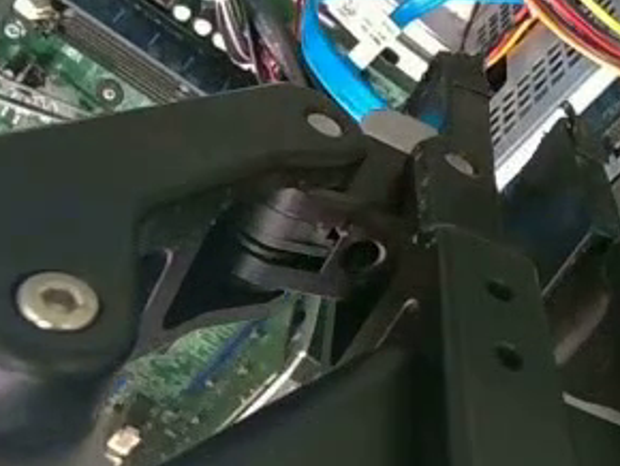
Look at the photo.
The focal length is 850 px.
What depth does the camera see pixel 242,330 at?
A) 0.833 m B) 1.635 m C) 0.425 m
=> C
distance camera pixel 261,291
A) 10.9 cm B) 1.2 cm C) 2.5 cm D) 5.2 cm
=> A
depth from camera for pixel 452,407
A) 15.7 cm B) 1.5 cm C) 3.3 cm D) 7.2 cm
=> D
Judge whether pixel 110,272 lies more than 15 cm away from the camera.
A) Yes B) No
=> B
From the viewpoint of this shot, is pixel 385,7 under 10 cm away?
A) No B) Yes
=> A
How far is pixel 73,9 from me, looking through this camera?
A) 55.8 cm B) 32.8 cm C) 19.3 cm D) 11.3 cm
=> B
